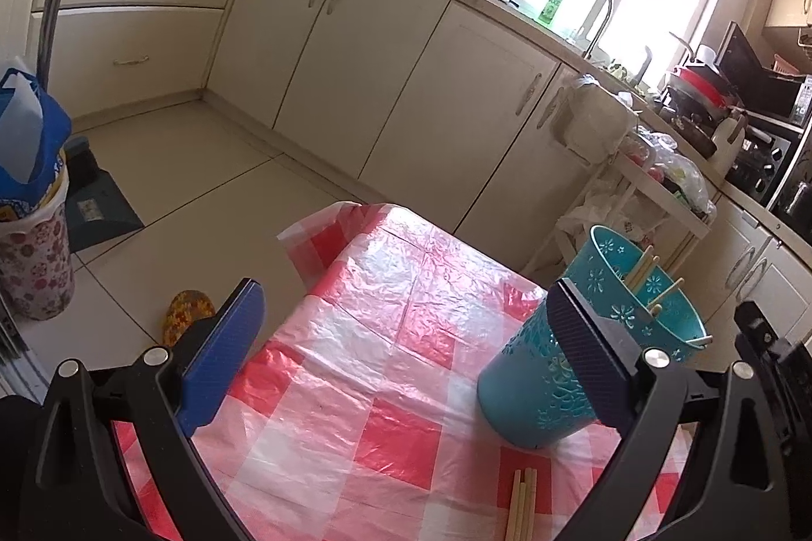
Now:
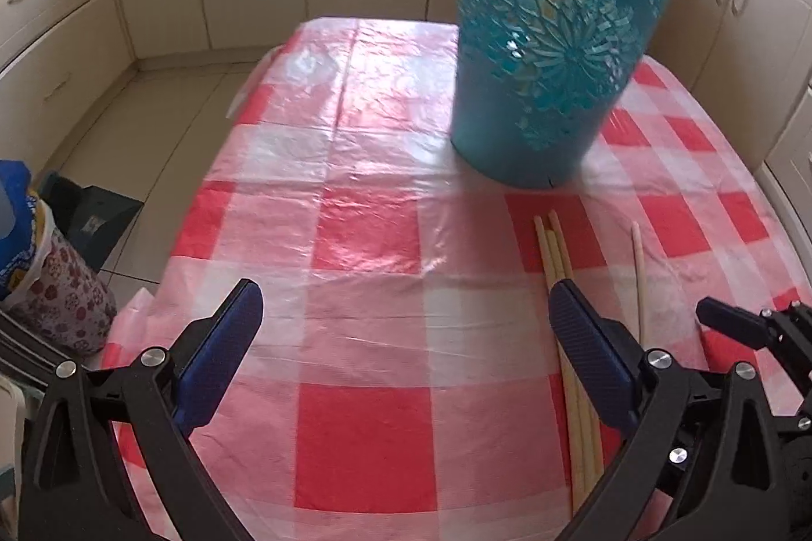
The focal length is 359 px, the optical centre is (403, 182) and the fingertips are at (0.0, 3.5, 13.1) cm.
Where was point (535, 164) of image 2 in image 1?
[534, 435]
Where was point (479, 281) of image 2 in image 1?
[465, 505]
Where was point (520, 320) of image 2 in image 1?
[483, 537]
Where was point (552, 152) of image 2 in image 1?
[550, 431]
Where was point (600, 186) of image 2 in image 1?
[569, 455]
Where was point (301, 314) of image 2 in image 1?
[337, 493]
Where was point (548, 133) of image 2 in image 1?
[557, 422]
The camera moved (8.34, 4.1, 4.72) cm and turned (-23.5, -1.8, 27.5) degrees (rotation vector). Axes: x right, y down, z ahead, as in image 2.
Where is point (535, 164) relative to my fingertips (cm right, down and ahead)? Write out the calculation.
Match in image 1: (534, 435)
Lens distortion: too large to triangulate
Depth ≈ 20.6 cm
Right of the camera ≈ 7.9 cm
Down from the camera ≈ -1.1 cm
From the fingertips = (right, down, depth) - fingertips = (7.9, -1.1, 20.6) - (0.0, 3.5, 13.1) = (7.9, -4.6, 7.5) cm
Between the fingers? no
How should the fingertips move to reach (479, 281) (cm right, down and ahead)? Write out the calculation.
Match in image 1: (465, 505)
Lens distortion: too large to triangulate
Depth ≈ 17.4 cm
Right of the camera ≈ 3.9 cm
Down from the camera ≈ 5.0 cm
From the fingertips = (right, down, depth) - fingertips = (3.9, 5.0, 17.4) - (0.0, 3.5, 13.1) = (3.9, 1.5, 4.3) cm
Between the fingers? no
